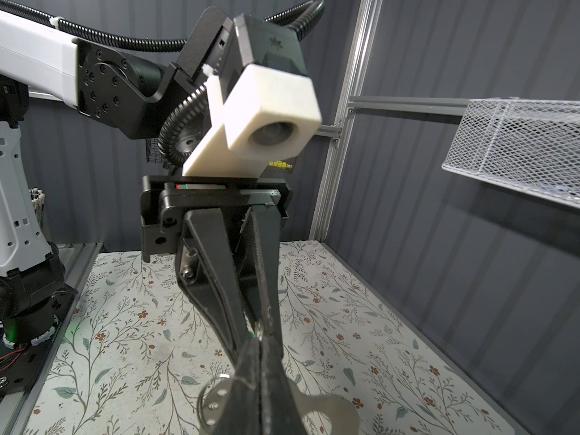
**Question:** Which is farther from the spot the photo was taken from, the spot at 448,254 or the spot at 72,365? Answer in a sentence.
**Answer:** Between the spot at 72,365 and the spot at 448,254, the one that lies farther from the camera is the spot at 448,254.

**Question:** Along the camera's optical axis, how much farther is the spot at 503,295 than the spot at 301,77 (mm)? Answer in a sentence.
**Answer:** The range offset of the spot at 503,295 beyond the spot at 301,77 is 404mm.

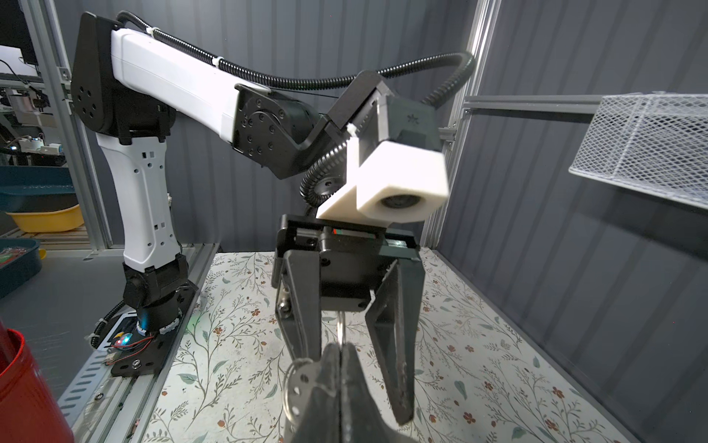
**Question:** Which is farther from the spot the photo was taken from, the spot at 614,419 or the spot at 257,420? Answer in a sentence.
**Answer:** Between the spot at 257,420 and the spot at 614,419, the one that lies farther from the camera is the spot at 614,419.

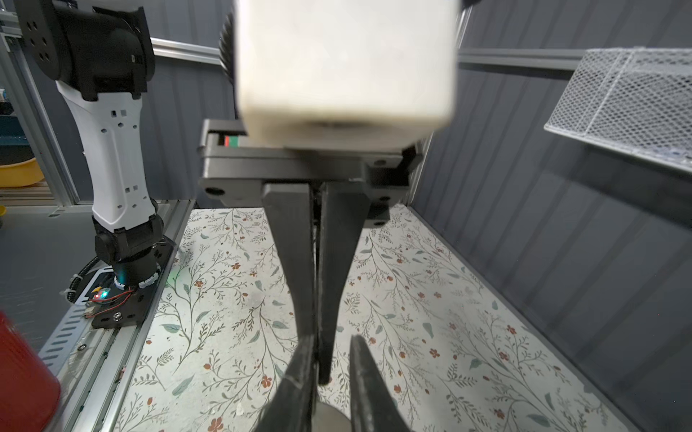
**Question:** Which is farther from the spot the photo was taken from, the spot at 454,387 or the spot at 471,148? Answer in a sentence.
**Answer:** Between the spot at 471,148 and the spot at 454,387, the one that lies farther from the camera is the spot at 471,148.

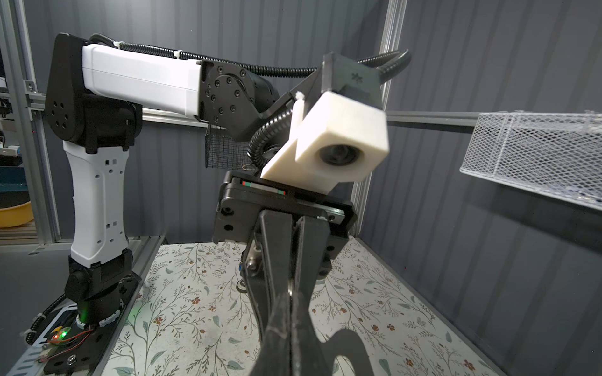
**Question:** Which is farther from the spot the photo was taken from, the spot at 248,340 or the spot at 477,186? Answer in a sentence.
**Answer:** Between the spot at 477,186 and the spot at 248,340, the one that lies farther from the camera is the spot at 477,186.

